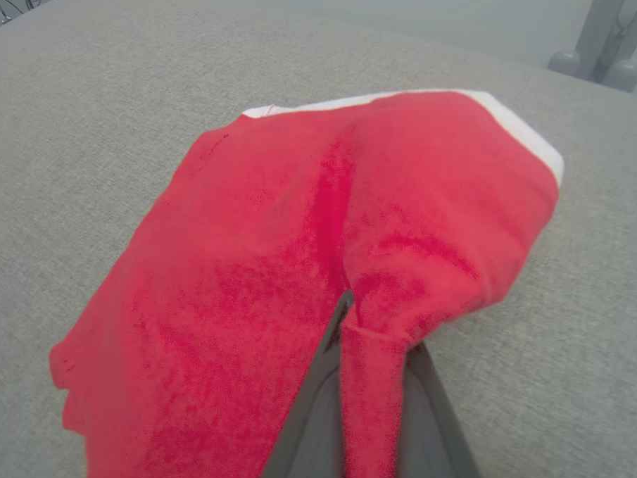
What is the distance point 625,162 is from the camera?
17.3cm

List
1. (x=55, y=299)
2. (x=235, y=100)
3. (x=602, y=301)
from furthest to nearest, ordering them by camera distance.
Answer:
(x=235, y=100), (x=55, y=299), (x=602, y=301)

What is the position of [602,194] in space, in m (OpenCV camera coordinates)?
(0.146, -0.024, 0.162)

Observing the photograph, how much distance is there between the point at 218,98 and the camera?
0.942ft

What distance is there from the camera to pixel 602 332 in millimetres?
122

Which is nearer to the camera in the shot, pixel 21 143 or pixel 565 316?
pixel 565 316

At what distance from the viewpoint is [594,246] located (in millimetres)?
145

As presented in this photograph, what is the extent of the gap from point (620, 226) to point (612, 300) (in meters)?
0.044

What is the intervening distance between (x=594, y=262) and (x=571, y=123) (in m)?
0.106

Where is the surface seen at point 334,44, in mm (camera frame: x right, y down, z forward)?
(15, -166, 309)

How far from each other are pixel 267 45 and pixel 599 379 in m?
0.344

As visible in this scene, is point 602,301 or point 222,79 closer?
point 602,301

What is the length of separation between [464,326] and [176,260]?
0.112 metres

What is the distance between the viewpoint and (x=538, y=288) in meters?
0.139

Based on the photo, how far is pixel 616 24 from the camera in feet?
1.232

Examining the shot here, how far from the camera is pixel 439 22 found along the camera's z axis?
498 mm

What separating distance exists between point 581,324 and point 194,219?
0.156 m

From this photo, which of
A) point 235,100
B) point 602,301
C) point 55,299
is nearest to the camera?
point 602,301

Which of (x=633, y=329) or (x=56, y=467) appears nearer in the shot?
(x=633, y=329)

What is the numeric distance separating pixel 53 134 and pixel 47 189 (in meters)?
0.067

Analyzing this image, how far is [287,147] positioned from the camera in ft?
0.441

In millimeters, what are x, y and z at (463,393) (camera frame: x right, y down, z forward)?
(55, 59, 122)

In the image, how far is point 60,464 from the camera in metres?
0.152
